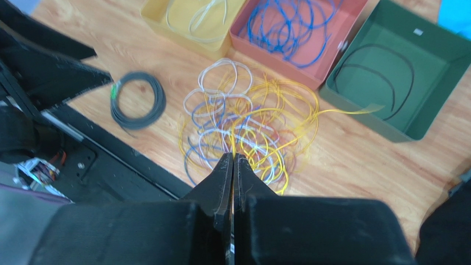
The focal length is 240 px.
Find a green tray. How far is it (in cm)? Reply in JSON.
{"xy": [404, 62], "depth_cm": 46.1}
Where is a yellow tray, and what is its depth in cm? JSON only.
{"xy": [211, 29], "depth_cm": 50.7}
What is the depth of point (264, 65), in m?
0.482
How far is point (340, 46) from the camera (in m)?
0.438
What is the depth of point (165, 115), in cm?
49.1
